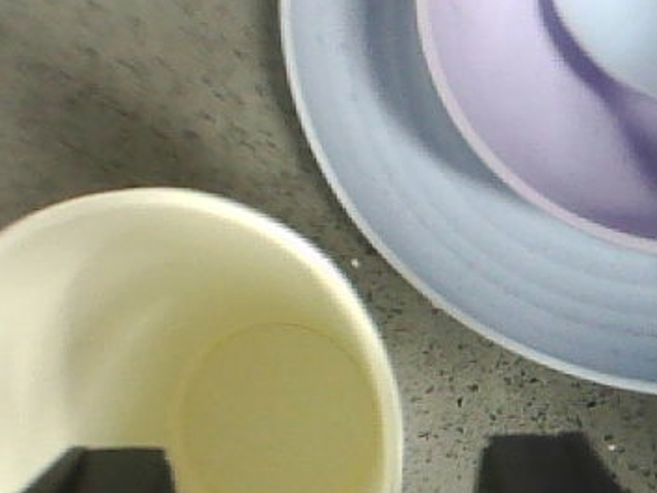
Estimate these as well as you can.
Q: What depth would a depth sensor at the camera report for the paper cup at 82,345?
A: Approx. 203 mm
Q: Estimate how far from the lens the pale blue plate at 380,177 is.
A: Approx. 267 mm
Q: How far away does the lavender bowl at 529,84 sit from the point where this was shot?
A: Approx. 266 mm
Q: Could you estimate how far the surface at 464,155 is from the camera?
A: Approx. 273 mm
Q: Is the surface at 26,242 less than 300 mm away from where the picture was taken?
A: Yes
